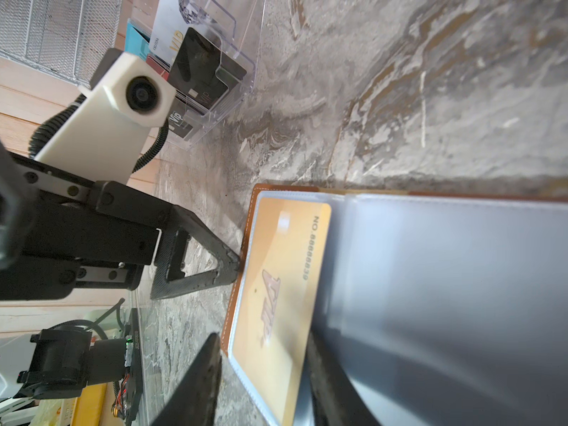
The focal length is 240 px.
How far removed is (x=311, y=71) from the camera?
0.139 meters

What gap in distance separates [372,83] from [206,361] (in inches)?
4.62

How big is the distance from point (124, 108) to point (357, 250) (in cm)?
15.0

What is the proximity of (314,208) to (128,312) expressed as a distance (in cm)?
54.3

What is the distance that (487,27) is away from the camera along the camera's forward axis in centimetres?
7.6

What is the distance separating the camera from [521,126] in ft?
0.219

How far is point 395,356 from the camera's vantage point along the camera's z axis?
3.14 inches

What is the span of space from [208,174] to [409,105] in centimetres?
20.7

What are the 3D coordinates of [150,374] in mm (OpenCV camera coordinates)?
(-182, 205, 311)

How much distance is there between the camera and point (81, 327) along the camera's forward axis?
0.379 m

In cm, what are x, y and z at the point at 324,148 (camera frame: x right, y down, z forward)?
(1.9, -3.0, 12.1)

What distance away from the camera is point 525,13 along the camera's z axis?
6.9 cm

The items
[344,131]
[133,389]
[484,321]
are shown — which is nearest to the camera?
[484,321]

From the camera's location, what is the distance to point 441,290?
7.3 centimetres

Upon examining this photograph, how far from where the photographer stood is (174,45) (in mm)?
218

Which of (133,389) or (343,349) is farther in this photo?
(133,389)

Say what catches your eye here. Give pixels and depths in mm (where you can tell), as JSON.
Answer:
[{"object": "gold card", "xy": [280, 291], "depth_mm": 115}, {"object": "dark card", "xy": [180, 123]}, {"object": "whitish card", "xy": [169, 36], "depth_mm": 210}, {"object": "clear rack", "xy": [250, 34]}]

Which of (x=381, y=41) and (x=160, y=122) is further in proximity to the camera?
(x=160, y=122)
